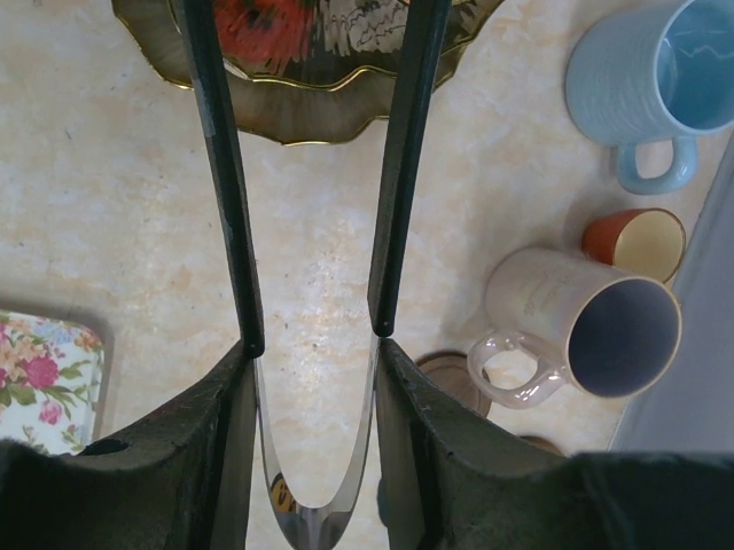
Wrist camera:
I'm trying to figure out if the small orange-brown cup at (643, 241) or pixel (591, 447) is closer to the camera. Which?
The small orange-brown cup at (643, 241) sits closer.
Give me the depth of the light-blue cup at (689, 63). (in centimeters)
It's about 38.7 centimeters away.
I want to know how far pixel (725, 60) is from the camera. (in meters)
It's 0.363 meters away.
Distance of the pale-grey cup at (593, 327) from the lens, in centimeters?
Roughly 38.9 centimeters from the viewpoint.
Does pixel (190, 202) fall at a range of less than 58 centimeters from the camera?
Yes.
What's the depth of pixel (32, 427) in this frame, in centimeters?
The depth is 35.8 centimeters.
